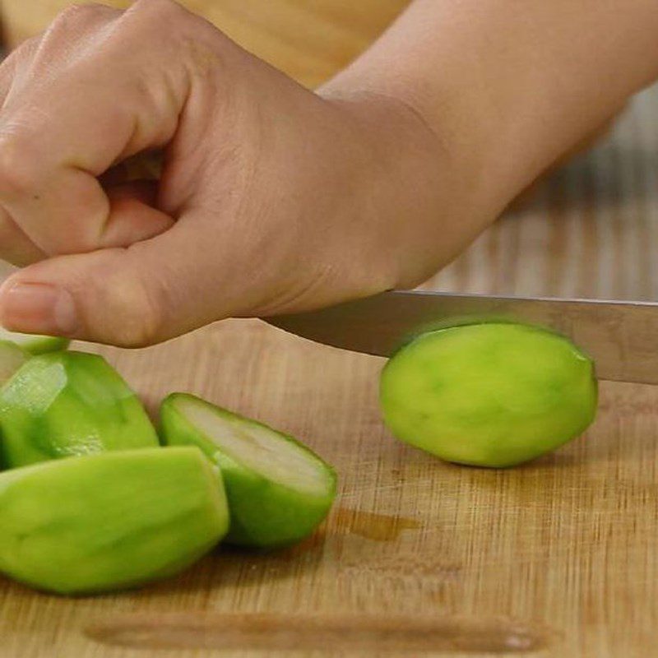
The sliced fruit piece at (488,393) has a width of four centimetres.
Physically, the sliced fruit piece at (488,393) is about six centimetres in length.
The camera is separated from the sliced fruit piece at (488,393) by seventy-two centimetres.
